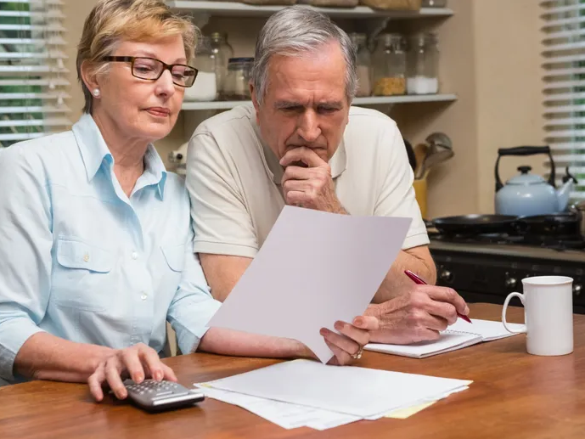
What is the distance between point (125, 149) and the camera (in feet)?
6.42

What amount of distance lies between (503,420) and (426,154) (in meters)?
2.78

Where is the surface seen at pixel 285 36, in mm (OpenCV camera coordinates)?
(-14, -391, 1991)

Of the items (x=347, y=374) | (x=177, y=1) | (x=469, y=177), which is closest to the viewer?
(x=347, y=374)

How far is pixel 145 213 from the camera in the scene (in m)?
1.96

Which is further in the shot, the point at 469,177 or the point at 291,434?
the point at 469,177

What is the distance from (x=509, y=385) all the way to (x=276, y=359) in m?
0.45

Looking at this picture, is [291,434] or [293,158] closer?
[291,434]

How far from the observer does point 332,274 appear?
152 centimetres

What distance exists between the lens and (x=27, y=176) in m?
1.82

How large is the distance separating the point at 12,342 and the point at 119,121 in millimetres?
502

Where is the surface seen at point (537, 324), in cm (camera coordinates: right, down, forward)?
(43, 19, 164)

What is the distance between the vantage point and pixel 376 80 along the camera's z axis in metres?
3.85

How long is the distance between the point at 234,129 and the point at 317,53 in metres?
0.34

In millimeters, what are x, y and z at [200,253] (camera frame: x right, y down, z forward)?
(-199, 74, 2025)

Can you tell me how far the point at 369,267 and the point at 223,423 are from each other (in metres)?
0.37

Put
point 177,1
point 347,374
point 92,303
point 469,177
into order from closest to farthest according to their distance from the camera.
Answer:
1. point 347,374
2. point 92,303
3. point 177,1
4. point 469,177

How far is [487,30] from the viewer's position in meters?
3.87

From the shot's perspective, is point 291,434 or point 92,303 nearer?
point 291,434

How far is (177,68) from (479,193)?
221cm

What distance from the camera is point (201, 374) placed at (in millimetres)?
1616

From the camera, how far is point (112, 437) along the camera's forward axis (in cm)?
127

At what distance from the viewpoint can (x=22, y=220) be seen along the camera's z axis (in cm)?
178
